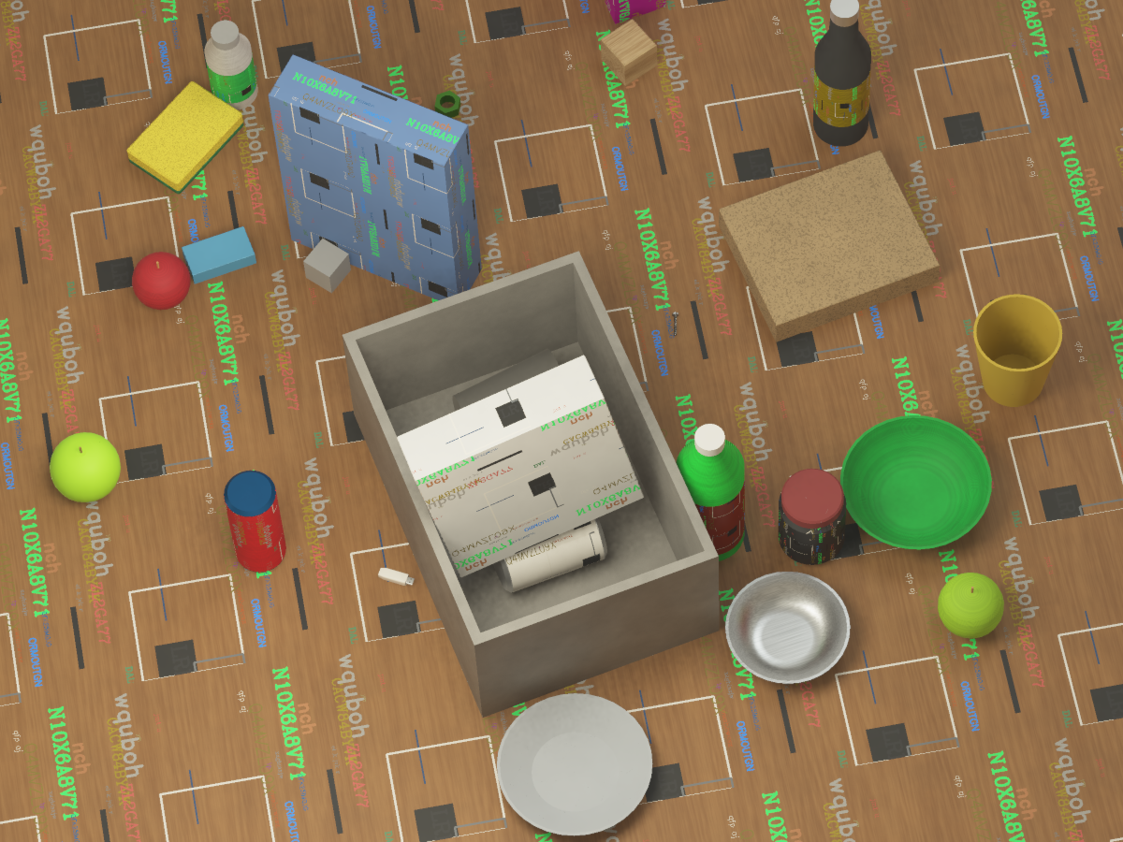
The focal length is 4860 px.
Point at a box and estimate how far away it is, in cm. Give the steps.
Location: (828, 245)
Edges: (744, 276), (912, 214)
Apparent span = sqrt((912 - 744)^2 + (276 - 214)^2) = 179 px
Physical span: about 19.4 cm
Distance = focal length * physical span / apparent span = 4860 * 19.4 / 179 = 526.7 cm
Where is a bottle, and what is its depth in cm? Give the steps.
Location: (716, 486)
Edges: (693, 501), (744, 479)
Apparent span = sqrt((744 - 693)^2 + (501 - 479)^2) = 56 px
Physical span: about 5.6 cm
Distance = focal length * physical span / apparent span = 4860 * 5.6 / 56 = 486.0 cm
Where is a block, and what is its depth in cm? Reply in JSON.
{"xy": [327, 266], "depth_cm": 515.9}
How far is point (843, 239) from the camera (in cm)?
515.1
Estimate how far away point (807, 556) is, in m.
4.987
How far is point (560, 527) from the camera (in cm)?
492.6
